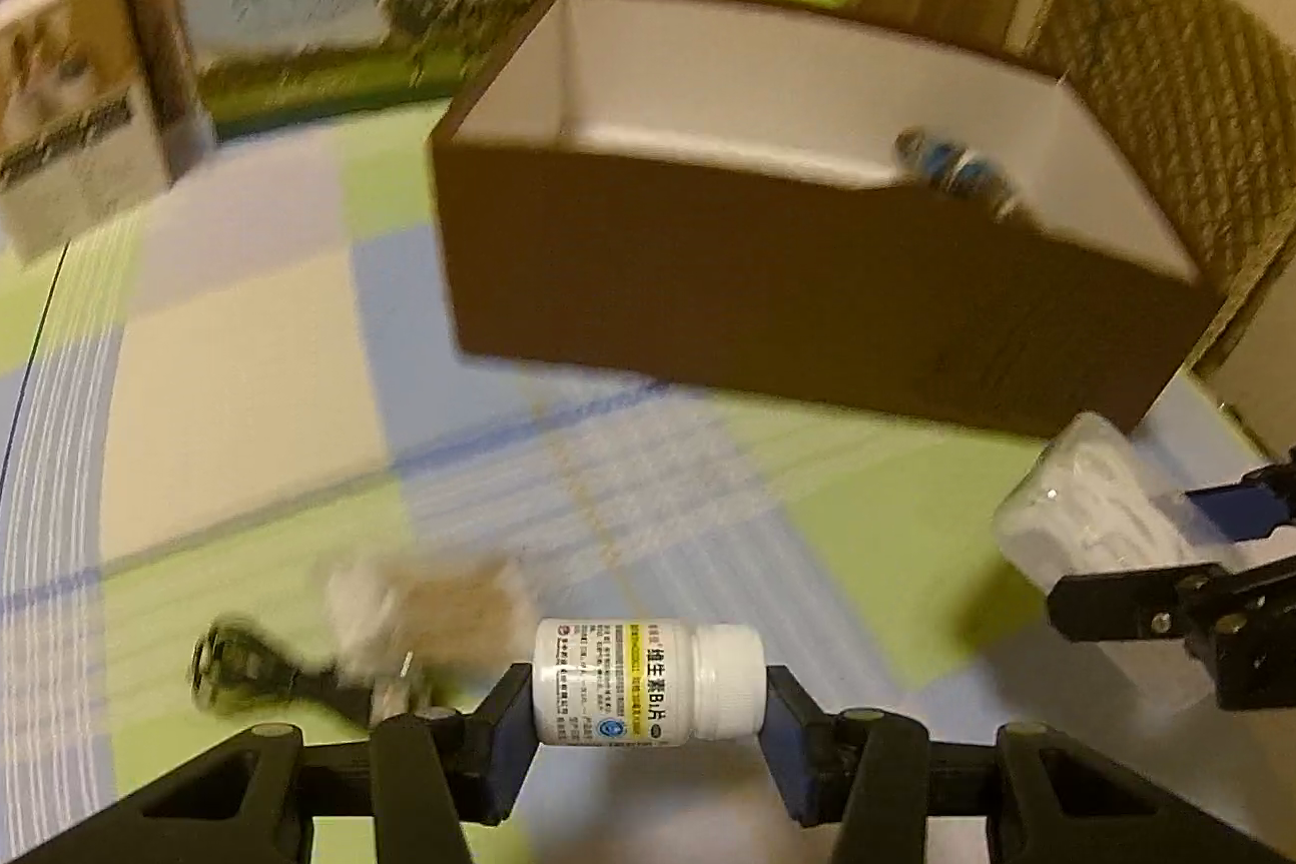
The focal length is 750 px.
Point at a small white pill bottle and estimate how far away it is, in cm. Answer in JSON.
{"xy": [608, 679], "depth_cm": 14.0}
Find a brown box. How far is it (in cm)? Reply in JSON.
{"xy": [669, 191], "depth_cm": 25.7}
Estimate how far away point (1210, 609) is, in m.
0.132
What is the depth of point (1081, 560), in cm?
18.3
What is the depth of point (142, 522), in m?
0.280
